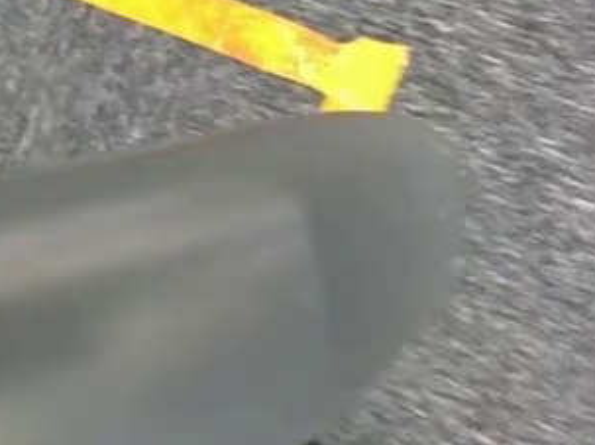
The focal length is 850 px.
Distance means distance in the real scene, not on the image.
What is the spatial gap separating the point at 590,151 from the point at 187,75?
13.1 centimetres

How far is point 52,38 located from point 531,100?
16.6 cm

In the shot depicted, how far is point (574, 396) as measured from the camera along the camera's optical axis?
290mm

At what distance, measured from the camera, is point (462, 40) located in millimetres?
287

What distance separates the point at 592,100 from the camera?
0.933 ft

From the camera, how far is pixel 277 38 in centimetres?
29.3

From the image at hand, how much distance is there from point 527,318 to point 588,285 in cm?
2.1

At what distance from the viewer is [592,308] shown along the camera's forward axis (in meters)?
0.29

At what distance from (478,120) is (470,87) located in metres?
0.01

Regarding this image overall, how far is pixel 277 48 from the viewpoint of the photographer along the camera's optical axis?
0.29 metres

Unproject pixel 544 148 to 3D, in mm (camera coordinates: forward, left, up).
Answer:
(287, -75, 24)

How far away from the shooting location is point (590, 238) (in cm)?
28.7

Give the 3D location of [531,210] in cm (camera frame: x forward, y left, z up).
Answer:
(28.8, -7.1, 0.4)

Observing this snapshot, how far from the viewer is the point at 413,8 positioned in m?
0.29

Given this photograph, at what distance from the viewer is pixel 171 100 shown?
0.30 meters

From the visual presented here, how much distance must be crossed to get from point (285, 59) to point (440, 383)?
118 millimetres

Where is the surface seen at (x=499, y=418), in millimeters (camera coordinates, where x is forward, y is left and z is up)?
(292, -61, -61)
